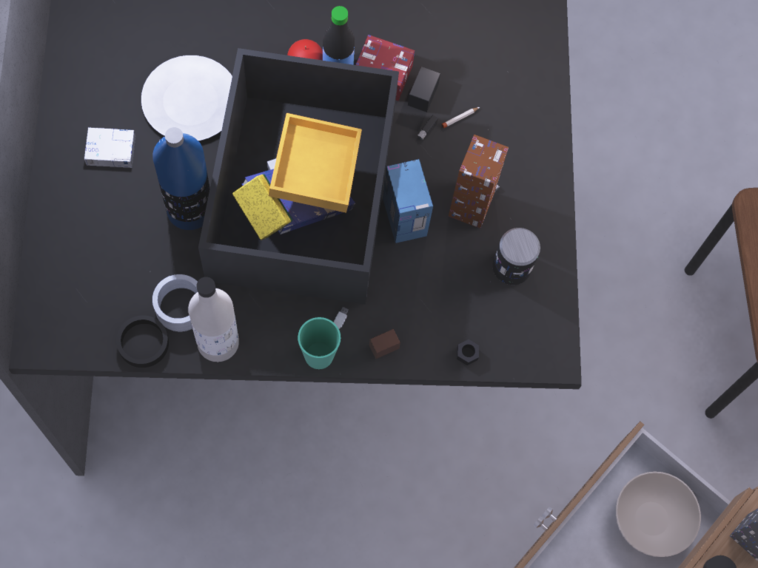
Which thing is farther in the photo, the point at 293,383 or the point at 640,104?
the point at 640,104

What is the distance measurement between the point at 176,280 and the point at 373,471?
100.1 centimetres

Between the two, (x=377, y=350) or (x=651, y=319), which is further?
(x=651, y=319)

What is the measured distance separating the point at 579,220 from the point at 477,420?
0.608 m

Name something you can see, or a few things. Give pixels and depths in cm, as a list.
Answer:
- bottle (182, 178): 232.2 cm
- box (477, 180): 238.6 cm

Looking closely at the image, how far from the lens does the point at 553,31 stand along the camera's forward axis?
272.3cm

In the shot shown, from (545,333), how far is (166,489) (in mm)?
1171

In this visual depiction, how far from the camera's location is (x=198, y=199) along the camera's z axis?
2.426 metres

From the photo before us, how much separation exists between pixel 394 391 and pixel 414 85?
98.0 cm

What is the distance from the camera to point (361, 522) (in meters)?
3.229

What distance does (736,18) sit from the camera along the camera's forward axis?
3.760 metres

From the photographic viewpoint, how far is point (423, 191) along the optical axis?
2430mm

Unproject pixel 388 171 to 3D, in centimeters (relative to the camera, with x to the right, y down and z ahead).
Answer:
(1.7, -20.4, 244.1)

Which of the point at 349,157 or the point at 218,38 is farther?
the point at 218,38

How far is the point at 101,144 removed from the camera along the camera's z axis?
2559 mm

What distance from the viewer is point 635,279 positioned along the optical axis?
11.409ft

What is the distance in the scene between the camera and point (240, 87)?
8.228 feet

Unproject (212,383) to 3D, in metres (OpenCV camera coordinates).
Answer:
(-0.410, 0.246, 3.330)
